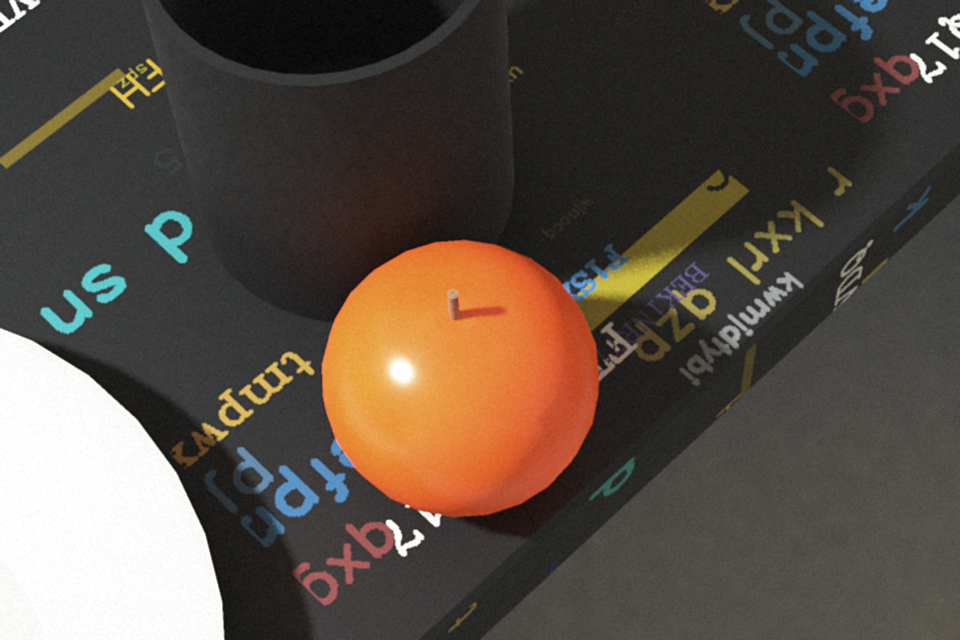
point [228, 377] camera depth: 23.0 inches
camera-to-point [608, 362] distance: 22.9 inches
3D dist point [14, 547] to point [581, 361]: 5.8 inches
point [14, 547] depth (from camera): 21.9 inches
depth reading for point [542, 334]: 20.6 inches
depth at point [581, 361]: 20.9 inches
